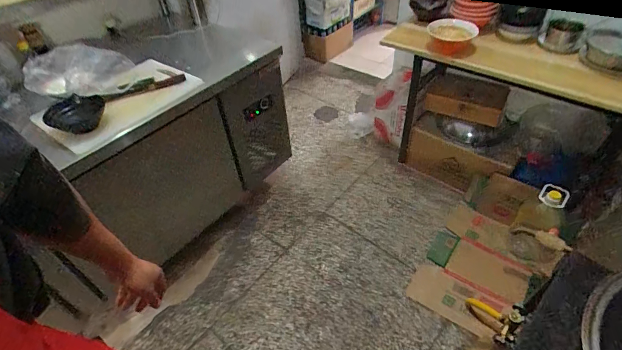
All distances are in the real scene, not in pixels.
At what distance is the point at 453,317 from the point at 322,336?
21.61 inches

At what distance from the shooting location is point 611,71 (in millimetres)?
1328

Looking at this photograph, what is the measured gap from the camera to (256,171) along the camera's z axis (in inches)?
75.27

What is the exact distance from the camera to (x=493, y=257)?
1.731 meters

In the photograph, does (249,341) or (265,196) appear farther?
(265,196)

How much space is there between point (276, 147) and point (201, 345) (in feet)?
3.078

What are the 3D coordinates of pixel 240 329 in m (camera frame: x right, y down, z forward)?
(-0.293, 0.643, 1.470)

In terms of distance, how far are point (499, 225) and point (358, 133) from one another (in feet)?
3.216

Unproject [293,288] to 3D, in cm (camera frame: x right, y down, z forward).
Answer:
(-7.8, 51.3, 159.3)

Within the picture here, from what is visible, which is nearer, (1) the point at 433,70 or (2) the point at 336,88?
(1) the point at 433,70

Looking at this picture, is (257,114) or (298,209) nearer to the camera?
(257,114)

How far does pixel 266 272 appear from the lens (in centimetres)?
165.4

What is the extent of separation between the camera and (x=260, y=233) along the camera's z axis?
1.820 metres

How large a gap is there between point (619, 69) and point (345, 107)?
58.49 inches

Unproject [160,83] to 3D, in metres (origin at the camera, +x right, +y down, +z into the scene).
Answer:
(-0.518, -0.314, 1.217)

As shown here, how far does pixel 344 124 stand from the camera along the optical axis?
2.150m

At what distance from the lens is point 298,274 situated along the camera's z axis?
163.3 centimetres

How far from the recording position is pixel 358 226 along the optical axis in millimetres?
1810

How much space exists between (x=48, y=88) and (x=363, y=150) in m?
1.557

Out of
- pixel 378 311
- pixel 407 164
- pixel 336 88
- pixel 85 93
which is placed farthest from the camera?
pixel 336 88

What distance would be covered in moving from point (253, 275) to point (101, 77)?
1036mm

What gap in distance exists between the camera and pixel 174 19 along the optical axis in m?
1.701

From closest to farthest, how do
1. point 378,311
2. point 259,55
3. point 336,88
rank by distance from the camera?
point 259,55 < point 378,311 < point 336,88
